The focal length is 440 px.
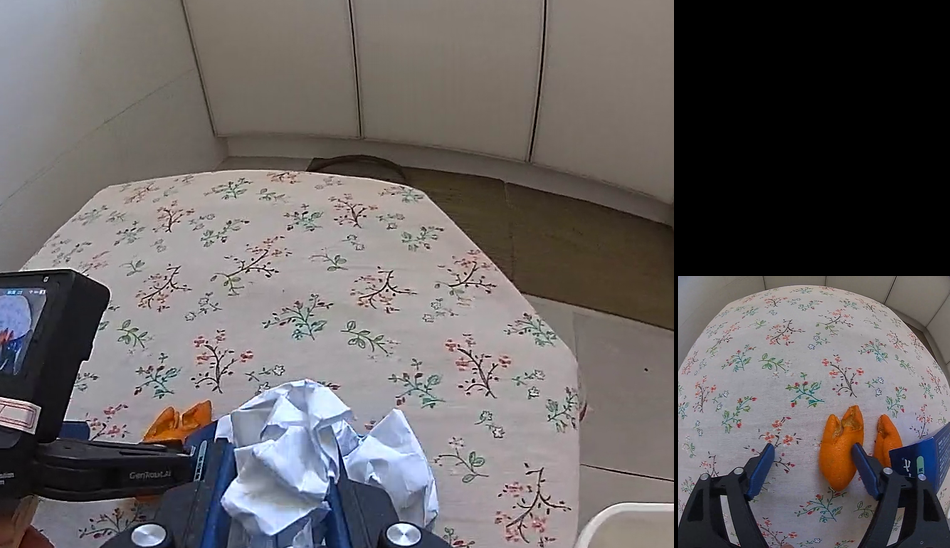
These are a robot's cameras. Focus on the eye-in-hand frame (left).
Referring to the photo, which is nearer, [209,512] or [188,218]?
[209,512]

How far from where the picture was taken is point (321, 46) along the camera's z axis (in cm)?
89.2

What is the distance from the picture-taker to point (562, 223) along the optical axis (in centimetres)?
90.3

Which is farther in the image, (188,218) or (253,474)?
(188,218)

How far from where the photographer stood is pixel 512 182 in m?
1.008

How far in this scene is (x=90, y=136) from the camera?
70.9 centimetres

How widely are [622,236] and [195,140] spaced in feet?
3.476

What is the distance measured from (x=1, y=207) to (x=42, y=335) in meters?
0.574

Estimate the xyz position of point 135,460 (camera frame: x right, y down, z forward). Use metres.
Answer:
(-0.088, 0.081, 0.167)

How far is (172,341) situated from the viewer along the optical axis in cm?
34.6

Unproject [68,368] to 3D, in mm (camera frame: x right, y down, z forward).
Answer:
(-112, 37, 157)

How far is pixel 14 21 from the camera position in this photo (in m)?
0.473

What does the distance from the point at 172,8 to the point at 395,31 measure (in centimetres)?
50.3

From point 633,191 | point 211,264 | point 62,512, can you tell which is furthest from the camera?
point 633,191

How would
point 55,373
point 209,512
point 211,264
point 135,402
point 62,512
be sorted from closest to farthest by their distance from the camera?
point 209,512 → point 55,373 → point 62,512 → point 135,402 → point 211,264

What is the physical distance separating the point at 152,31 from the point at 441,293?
856 millimetres

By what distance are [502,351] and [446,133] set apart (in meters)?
0.755

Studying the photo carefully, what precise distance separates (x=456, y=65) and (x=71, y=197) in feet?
2.656

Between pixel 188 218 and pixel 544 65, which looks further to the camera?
pixel 544 65

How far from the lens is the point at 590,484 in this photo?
474mm

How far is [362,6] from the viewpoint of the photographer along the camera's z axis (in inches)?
31.82

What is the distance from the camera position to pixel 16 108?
1.736 ft

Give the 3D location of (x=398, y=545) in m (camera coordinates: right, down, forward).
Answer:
(0.013, 0.048, 0.068)
